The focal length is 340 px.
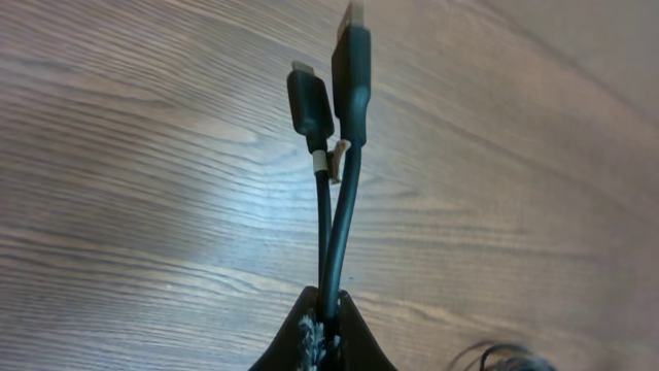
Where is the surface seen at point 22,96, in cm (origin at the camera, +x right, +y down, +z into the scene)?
(-22.2, -6.5, 23.9)

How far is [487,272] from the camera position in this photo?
0.414m

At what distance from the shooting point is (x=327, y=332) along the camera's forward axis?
0.257 ft

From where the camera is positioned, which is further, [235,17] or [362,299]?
[362,299]

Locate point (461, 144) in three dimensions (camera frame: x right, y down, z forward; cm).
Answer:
(15.7, -4.9, 39.9)

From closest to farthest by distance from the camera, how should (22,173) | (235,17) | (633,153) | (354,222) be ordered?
(22,173), (235,17), (354,222), (633,153)

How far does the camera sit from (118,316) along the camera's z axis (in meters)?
0.261

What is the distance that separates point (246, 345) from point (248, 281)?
0.058 meters

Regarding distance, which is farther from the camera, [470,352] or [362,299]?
[470,352]

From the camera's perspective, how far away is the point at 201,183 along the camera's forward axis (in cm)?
28.5

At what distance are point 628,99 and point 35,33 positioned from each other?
0.754m

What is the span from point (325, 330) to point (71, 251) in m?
0.258

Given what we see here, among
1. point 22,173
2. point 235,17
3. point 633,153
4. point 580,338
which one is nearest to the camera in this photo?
point 22,173

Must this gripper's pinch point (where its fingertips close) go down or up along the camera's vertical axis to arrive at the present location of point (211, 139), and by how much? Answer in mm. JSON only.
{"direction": "up", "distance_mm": 74}

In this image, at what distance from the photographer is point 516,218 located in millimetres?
434

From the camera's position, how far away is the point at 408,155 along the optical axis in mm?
368

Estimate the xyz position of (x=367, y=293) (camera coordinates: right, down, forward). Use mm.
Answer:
(38, 111, 347)

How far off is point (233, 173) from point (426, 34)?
0.879 ft

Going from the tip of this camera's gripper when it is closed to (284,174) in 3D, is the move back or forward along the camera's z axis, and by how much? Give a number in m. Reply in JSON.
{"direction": "forward", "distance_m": 0.218}

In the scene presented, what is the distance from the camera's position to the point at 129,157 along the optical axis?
10.41 inches

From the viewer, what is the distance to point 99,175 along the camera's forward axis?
25.6cm

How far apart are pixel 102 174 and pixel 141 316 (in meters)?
0.117

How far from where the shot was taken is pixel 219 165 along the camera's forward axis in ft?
0.956

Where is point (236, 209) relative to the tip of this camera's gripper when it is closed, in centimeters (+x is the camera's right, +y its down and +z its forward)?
(-8.3, -1.3, 20.1)

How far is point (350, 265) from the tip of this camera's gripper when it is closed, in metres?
0.250

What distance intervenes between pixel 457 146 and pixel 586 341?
1.219 feet
